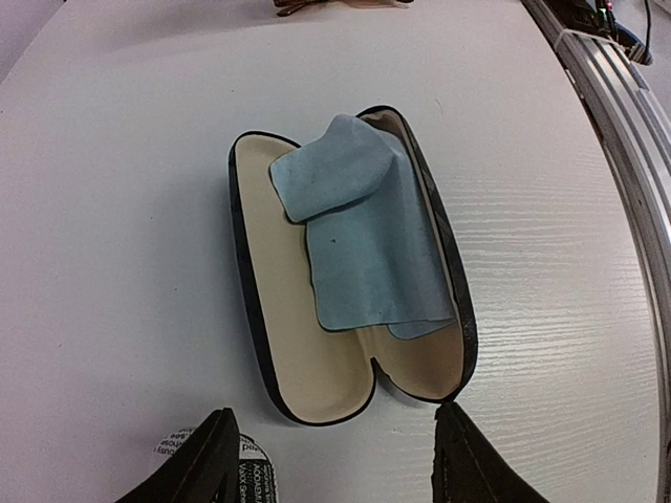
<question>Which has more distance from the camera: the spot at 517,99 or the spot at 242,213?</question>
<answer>the spot at 517,99</answer>
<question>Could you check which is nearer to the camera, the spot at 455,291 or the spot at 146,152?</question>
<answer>the spot at 455,291</answer>
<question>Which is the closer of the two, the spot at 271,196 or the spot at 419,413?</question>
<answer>the spot at 419,413</answer>
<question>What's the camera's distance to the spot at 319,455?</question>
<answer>0.162 m</answer>
